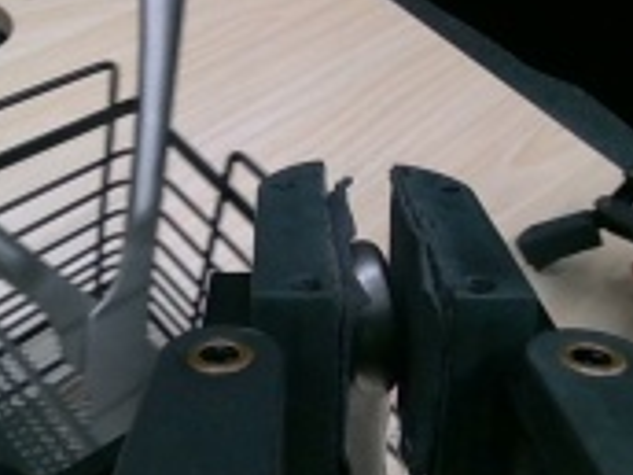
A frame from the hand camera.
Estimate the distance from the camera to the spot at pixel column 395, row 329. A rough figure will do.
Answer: The distance from the camera to the spot at pixel column 395, row 329 is 9 cm.
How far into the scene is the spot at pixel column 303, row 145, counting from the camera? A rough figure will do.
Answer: The camera depth at the spot at pixel column 303, row 145 is 44 cm.
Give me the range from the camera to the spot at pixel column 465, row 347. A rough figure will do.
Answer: The spot at pixel column 465, row 347 sits 8 cm from the camera.
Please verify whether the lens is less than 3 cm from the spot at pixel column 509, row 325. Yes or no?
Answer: no
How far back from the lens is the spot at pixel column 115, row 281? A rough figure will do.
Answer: The spot at pixel column 115, row 281 lies at roughly 24 cm from the camera.
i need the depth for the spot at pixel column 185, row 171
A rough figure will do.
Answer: In camera coordinates, the spot at pixel column 185, row 171 has a depth of 41 cm.
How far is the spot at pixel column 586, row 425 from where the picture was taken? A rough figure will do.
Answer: The picture puts the spot at pixel column 586, row 425 at a depth of 6 cm.
